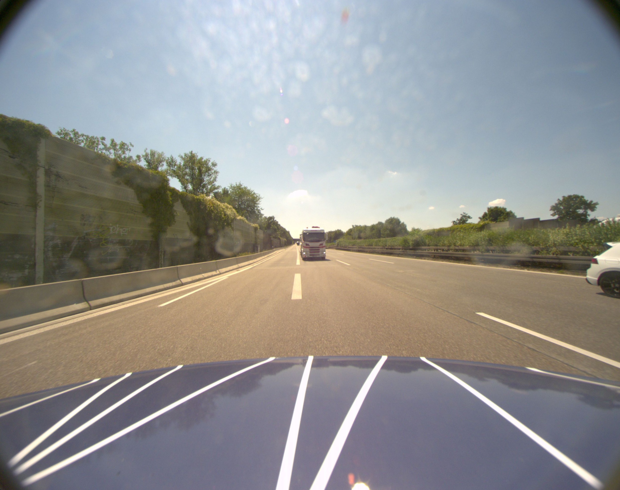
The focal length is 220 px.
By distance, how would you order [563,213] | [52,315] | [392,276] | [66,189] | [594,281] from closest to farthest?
[52,315], [594,281], [66,189], [392,276], [563,213]

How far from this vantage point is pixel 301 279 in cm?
1090

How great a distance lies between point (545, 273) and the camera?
22.3 feet

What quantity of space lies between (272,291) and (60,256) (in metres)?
6.63

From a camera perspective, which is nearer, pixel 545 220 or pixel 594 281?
pixel 594 281

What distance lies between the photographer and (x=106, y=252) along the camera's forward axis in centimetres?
800

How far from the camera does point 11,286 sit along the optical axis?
578 cm

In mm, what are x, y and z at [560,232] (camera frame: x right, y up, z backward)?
(12751, 757, -11141)

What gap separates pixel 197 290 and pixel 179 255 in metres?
4.27

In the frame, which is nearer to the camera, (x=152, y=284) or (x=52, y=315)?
(x=52, y=315)

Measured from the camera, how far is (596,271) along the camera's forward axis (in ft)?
18.5

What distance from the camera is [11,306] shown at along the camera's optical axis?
455 centimetres

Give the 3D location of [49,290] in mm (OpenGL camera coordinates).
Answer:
(-7314, -1196, -6079)

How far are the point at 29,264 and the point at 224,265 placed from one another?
8.13 m

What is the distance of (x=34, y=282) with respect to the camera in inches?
242

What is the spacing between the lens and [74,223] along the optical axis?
23.2ft

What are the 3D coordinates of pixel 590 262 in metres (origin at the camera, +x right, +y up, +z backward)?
(7.49, -0.40, -5.83)

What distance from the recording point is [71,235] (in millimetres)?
7034

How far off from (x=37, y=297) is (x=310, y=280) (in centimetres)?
818

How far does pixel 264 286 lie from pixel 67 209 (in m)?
6.85

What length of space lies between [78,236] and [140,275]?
2.37m

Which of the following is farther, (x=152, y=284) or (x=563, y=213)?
(x=563, y=213)

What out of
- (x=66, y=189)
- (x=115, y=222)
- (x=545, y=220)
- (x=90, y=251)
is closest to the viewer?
(x=66, y=189)
